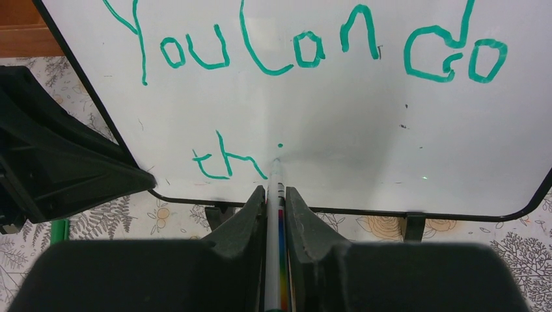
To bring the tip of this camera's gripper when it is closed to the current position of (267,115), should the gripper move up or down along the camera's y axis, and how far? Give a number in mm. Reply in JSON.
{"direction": "up", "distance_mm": 45}

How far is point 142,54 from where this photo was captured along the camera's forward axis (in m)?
0.162

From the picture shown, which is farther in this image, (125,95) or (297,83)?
(125,95)

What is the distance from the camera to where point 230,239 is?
7.9 centimetres

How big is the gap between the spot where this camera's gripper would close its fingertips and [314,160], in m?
0.051

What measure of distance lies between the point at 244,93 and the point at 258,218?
0.300 ft

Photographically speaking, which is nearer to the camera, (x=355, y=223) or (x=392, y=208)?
(x=392, y=208)

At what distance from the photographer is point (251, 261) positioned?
0.069 m

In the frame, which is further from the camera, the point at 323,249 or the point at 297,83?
the point at 297,83

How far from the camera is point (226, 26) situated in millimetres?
144

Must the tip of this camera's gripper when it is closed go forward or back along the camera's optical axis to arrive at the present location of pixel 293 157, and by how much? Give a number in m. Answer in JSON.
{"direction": "forward", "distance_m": 0.043}

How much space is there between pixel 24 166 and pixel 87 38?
101mm

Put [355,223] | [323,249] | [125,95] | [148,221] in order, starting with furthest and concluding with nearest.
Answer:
[148,221] > [355,223] > [125,95] > [323,249]

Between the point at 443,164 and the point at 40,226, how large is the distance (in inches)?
15.15

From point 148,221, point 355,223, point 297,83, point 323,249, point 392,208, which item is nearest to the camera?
point 323,249

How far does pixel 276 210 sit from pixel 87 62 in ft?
0.494

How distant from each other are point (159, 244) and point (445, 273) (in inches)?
1.32

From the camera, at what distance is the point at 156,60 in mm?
163

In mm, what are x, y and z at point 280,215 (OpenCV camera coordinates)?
(1, 25, 123)

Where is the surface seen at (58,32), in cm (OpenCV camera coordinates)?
(-12.8, -7.4, 16.2)

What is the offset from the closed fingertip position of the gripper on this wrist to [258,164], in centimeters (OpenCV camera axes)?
(-1.4, -1.4, 5.4)

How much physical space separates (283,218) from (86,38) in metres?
0.154

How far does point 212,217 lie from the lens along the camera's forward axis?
0.238 meters

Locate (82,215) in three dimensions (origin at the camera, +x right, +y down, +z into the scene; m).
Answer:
(-0.206, 0.059, 0.292)

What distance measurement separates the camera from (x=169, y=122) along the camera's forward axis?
0.192 metres

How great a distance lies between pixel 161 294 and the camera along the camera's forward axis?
0.030 m

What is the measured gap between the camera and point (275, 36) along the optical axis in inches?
5.62
